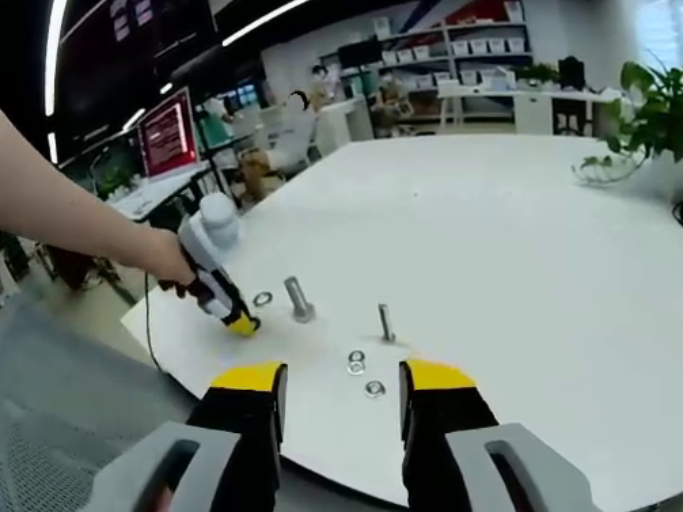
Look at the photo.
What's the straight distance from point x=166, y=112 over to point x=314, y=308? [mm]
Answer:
About 770mm.
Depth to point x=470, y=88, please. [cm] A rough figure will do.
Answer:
About 237cm.
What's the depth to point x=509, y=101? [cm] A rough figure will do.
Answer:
About 356cm.
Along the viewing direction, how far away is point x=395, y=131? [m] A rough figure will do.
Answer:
About 3.93m.
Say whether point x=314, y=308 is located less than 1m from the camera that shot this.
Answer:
Yes.
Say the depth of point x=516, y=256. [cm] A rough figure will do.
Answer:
About 39cm.
